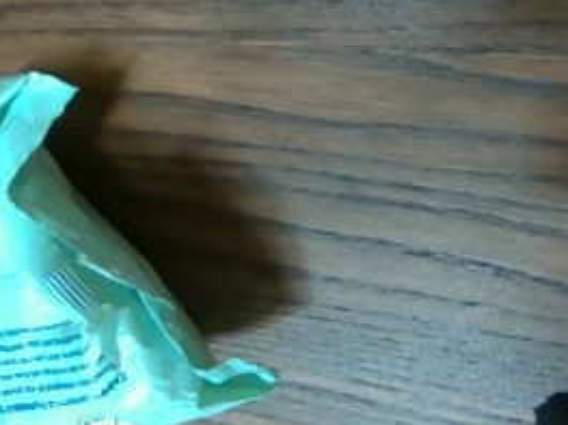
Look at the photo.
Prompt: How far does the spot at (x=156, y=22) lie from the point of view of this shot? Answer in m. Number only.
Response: 0.125

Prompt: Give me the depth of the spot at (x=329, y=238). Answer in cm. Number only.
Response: 13.6

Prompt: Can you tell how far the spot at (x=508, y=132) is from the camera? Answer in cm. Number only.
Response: 11.8

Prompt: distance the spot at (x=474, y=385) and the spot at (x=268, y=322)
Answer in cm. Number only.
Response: 4.3

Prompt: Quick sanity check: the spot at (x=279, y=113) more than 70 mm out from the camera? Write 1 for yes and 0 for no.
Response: 1

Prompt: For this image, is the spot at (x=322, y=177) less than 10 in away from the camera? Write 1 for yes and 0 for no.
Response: 1

